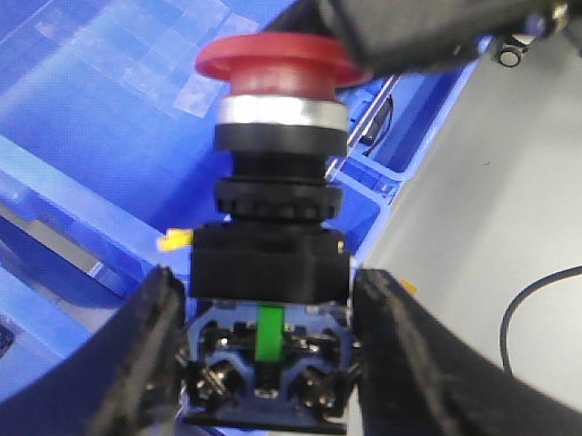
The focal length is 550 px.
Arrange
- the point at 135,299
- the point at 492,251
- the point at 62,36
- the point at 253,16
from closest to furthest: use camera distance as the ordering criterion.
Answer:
the point at 135,299, the point at 62,36, the point at 253,16, the point at 492,251

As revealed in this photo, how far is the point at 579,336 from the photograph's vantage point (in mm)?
1308

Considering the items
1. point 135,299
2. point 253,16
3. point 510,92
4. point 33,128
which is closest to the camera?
point 135,299

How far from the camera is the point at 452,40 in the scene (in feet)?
0.296

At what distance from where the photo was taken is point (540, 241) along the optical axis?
1.403 meters

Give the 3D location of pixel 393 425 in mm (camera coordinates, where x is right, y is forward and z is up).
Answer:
(17, 99, -35)

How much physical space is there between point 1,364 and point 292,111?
35.7 centimetres

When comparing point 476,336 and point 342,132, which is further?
point 476,336

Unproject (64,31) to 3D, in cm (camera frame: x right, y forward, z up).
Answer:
(-20.9, 49.8, 17.3)

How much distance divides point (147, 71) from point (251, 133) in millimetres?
429

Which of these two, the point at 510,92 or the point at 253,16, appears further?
the point at 510,92

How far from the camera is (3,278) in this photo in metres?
0.246

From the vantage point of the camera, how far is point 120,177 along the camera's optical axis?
45.2 centimetres

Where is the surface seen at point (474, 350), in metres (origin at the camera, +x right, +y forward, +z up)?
(0.029, 0.092, -0.021)

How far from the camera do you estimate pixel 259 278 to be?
112 mm

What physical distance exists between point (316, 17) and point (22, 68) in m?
0.412

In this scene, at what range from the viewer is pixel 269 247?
0.111m

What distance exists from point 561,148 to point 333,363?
5.258ft

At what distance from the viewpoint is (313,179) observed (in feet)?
0.376

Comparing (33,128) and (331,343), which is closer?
(331,343)

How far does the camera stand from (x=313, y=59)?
0.344 feet

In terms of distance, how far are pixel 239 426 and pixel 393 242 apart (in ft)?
4.235

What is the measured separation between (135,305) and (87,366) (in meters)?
0.022
